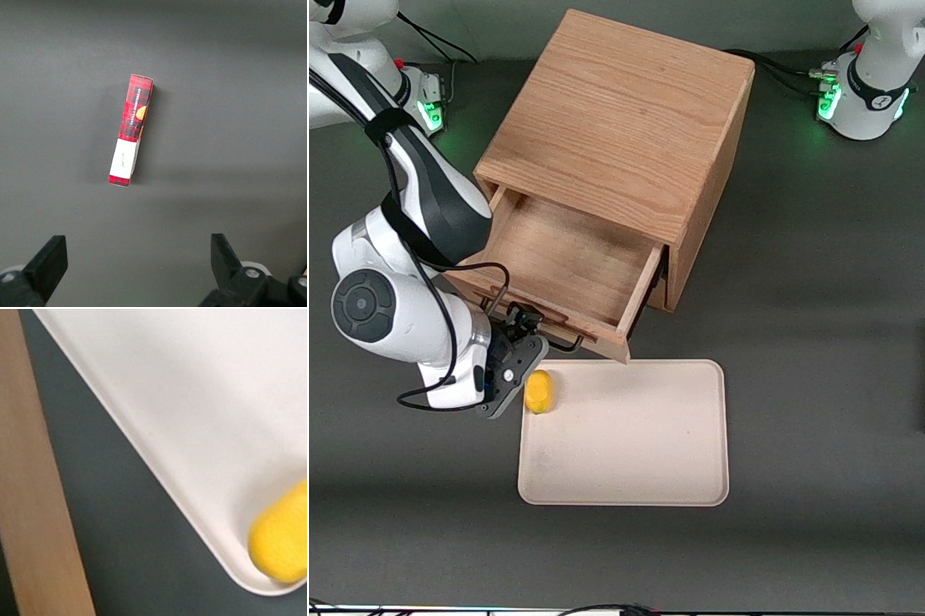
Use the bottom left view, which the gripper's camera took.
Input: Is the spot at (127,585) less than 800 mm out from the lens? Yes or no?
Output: Yes.
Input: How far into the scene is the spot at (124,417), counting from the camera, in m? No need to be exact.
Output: 0.39 m.
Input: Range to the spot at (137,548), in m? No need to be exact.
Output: 0.40 m.
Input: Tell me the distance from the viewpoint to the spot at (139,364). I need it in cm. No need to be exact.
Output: 38 cm.
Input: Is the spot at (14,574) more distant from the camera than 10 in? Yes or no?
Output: No.
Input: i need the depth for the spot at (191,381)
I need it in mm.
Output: 369 mm.
